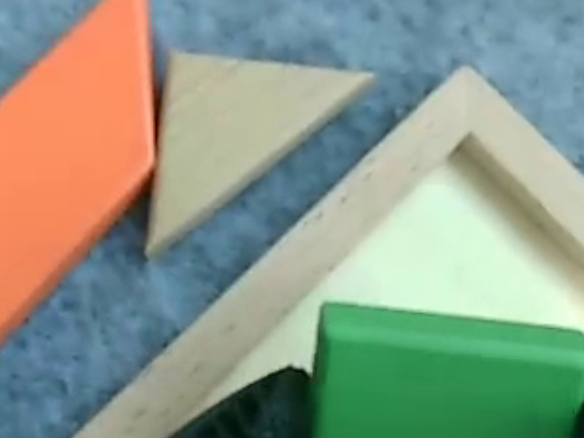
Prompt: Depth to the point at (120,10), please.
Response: Roughly 0.144 meters.

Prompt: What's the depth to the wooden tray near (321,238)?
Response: Roughly 0.138 meters.

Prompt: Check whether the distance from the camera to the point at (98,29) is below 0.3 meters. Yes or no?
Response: Yes.

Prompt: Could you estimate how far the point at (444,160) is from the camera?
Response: Roughly 0.147 meters.

